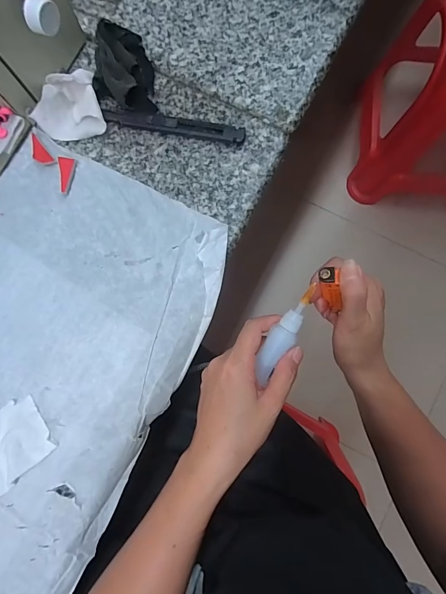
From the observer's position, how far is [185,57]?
1.129ft

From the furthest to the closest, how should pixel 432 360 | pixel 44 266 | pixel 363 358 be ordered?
pixel 432 360 > pixel 44 266 > pixel 363 358

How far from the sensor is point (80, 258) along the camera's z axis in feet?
1.032

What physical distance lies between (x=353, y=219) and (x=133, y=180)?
3.035ft

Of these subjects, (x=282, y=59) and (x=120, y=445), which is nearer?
(x=120, y=445)

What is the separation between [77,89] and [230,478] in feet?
1.195

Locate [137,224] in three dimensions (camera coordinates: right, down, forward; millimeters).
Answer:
(-78, -67, 316)

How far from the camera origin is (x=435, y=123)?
75.2 centimetres

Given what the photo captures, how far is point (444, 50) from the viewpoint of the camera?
0.684m

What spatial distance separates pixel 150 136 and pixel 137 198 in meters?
0.065

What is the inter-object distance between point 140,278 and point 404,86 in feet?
4.176

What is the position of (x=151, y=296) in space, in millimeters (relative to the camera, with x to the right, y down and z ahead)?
(-63, 0, 303)

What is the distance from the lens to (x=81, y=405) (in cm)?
29.5

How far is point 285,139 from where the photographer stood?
324 mm

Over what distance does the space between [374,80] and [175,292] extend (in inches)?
40.25

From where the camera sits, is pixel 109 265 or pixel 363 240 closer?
pixel 109 265

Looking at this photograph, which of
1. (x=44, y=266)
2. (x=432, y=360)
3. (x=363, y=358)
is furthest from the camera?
(x=432, y=360)

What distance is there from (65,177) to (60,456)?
0.814 feet

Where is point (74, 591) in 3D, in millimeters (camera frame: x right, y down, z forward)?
(-125, 249, 291)

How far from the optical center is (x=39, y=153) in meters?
0.325

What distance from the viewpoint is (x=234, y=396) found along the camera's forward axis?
9.77 inches

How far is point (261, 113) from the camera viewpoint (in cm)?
33.3
